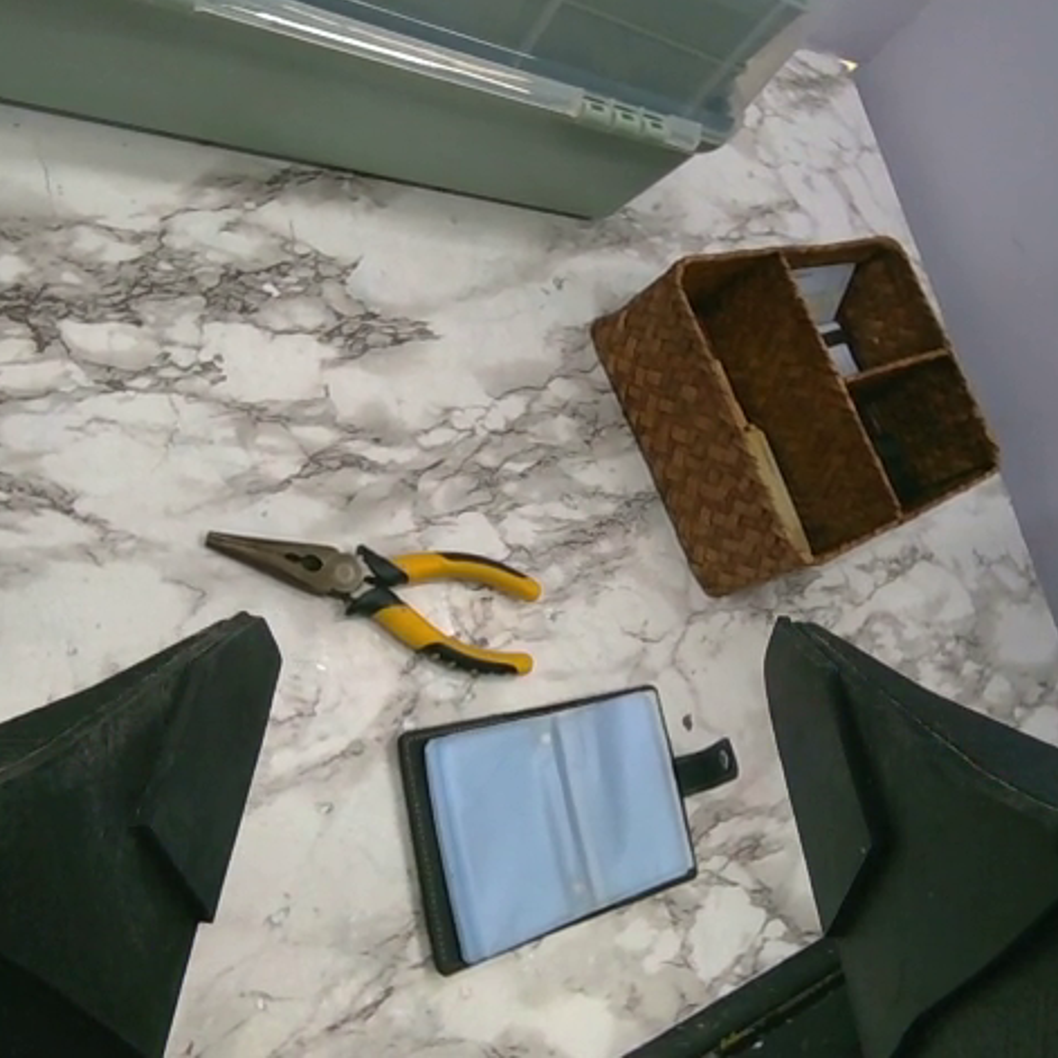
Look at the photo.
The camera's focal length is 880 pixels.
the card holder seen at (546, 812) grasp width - 10.1 centimetres.
